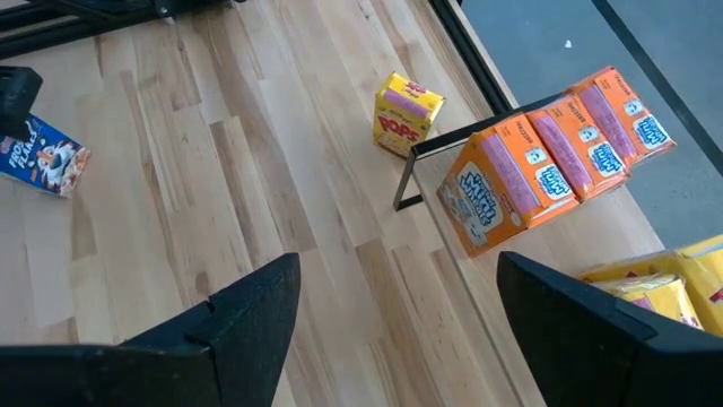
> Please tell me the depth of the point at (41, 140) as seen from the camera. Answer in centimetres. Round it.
It's 45 cm away.
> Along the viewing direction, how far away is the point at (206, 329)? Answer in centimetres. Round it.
6 cm, roughly.
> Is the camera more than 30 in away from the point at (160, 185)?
No.
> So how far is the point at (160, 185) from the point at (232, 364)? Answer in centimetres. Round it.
Around 52 cm, point to point.
